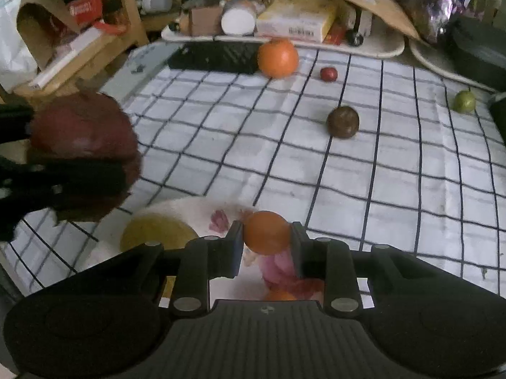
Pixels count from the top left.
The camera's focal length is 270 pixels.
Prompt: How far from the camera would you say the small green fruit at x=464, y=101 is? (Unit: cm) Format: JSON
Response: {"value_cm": 25.0}

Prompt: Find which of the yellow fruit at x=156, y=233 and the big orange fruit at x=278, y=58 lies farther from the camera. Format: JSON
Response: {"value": "big orange fruit"}

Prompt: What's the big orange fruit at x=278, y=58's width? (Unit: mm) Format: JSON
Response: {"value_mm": 50}

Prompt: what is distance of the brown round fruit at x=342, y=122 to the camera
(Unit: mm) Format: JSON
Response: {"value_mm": 247}

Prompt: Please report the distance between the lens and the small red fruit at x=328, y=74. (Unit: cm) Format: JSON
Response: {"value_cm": 30.6}

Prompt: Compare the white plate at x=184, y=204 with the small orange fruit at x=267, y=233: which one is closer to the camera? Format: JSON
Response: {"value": "small orange fruit"}

